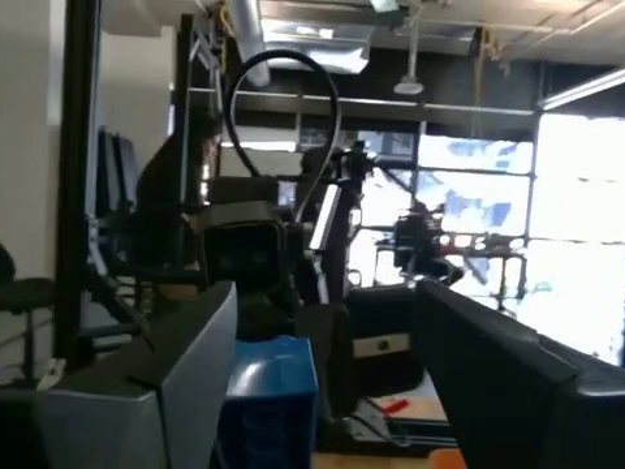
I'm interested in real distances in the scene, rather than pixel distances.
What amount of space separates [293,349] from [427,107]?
430.1cm

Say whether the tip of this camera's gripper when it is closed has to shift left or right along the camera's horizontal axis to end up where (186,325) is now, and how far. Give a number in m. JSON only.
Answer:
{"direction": "left", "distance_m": 0.030}

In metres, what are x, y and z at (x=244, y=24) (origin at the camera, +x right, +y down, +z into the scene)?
(-0.433, -1.328, 2.646)

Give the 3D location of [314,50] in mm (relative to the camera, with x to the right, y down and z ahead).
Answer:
(13, -1542, 3536)

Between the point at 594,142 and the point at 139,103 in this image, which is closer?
the point at 139,103

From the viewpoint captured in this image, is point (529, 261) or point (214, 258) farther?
point (529, 261)

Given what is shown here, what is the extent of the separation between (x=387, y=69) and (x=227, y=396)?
4.26m

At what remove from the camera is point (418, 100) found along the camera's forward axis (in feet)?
13.38

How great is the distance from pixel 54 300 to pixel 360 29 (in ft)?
10.60

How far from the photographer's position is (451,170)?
4.17 metres

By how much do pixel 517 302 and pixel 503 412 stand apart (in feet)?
14.71

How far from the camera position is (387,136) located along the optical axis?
13.542ft

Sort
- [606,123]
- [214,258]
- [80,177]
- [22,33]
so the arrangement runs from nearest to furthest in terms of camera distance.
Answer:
[214,258]
[80,177]
[22,33]
[606,123]

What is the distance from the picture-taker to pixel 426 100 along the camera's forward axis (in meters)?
4.08

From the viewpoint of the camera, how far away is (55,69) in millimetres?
2968

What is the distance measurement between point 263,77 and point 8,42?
1.97 m

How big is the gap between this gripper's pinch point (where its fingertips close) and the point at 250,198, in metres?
0.19

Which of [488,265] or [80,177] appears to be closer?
[80,177]

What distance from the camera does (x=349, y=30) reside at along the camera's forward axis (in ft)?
10.68

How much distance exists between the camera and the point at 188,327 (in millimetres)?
77

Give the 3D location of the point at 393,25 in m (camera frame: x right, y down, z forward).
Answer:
(0.609, -1.570, 3.189)

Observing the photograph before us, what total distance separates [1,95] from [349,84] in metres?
2.82

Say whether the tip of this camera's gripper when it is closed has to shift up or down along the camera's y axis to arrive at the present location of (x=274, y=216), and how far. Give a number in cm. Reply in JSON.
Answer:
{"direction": "up", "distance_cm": 2.7}

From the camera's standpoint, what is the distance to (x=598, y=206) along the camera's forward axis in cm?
410.2

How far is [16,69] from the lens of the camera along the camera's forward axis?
115.01 inches

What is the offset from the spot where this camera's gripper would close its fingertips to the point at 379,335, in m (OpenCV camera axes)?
(0.030, 0.037, 0.122)

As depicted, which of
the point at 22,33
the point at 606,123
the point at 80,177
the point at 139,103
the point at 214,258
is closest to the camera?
the point at 214,258
